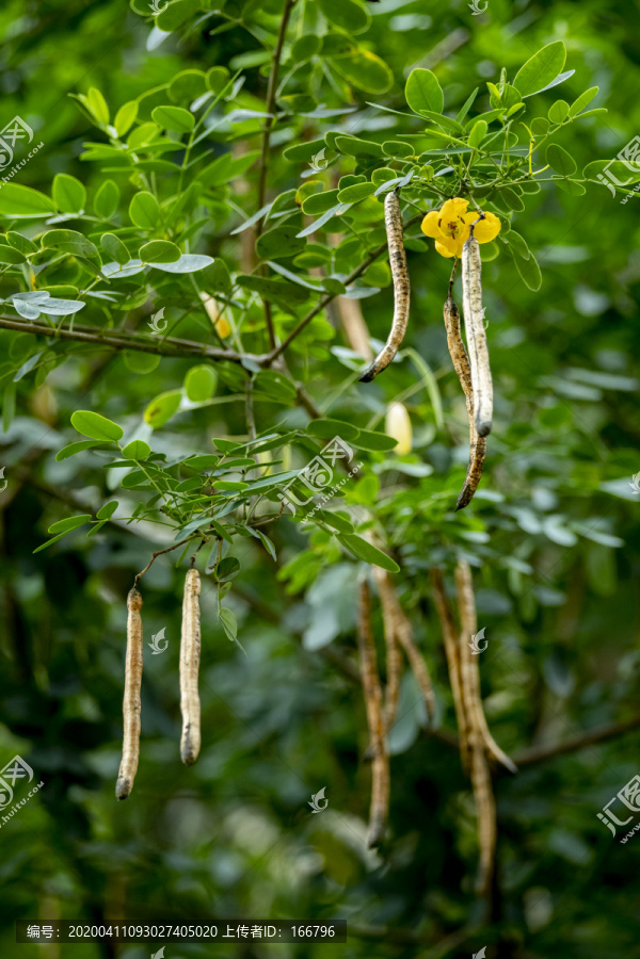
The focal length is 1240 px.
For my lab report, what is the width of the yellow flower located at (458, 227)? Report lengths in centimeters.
It measures about 3.4 cm.

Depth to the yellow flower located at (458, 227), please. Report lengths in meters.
0.527 m from the camera.

